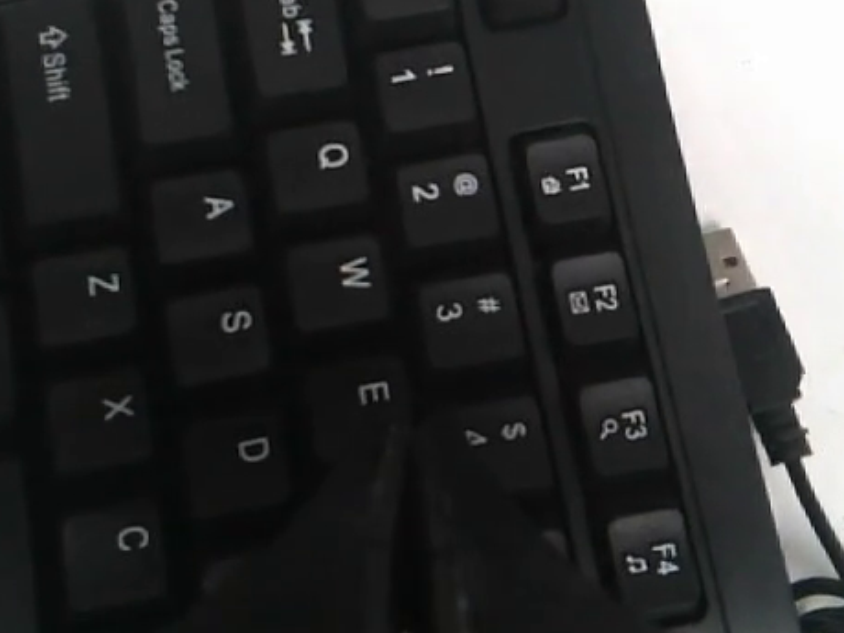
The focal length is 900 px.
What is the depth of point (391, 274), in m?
0.139
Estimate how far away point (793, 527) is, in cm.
15.2
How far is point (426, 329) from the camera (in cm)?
13.6
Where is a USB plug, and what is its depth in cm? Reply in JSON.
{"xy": [740, 277], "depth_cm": 15.8}
